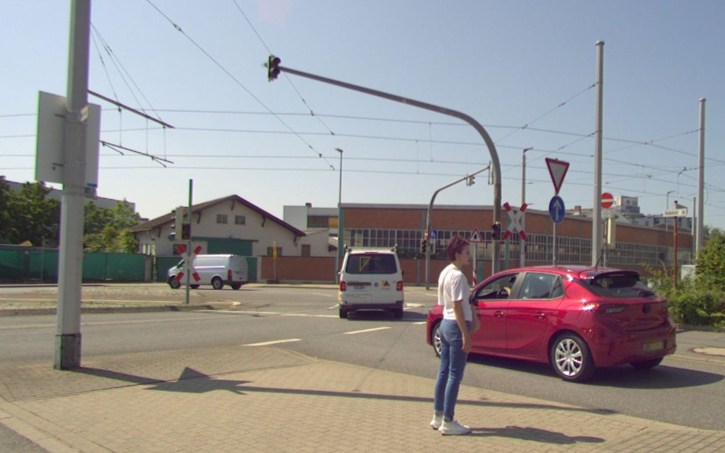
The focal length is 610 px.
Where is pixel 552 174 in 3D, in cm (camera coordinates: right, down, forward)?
(405, -108, 1257)

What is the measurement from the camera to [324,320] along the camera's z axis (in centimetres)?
1952

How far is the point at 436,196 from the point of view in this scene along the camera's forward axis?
37.7m

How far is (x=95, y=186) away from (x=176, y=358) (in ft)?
12.2

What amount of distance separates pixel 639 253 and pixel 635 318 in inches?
2141

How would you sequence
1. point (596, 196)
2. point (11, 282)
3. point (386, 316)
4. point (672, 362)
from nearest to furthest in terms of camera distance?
point (672, 362) < point (386, 316) < point (596, 196) < point (11, 282)

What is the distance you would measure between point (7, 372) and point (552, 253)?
41981 mm

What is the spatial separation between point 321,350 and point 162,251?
4579 centimetres

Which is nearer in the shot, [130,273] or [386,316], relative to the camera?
[386,316]

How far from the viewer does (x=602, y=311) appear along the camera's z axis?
6913 mm

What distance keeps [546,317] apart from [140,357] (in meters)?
7.58

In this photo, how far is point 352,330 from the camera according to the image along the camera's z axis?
52.4ft

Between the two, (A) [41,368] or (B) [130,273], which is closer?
(A) [41,368]

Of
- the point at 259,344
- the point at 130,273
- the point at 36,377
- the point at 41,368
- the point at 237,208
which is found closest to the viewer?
the point at 36,377

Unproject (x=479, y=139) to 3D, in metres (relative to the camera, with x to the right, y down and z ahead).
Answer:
(3.87, -2.79, 19.72)

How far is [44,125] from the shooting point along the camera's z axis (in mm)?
8868

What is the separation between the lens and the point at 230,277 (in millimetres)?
34907

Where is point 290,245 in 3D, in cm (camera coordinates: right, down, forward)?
(-684, 186, 6027)

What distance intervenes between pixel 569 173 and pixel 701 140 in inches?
570

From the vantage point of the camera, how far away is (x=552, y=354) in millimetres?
7329

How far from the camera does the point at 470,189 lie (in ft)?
111

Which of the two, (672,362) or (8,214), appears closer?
(672,362)

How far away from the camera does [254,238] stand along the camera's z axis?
5866 centimetres
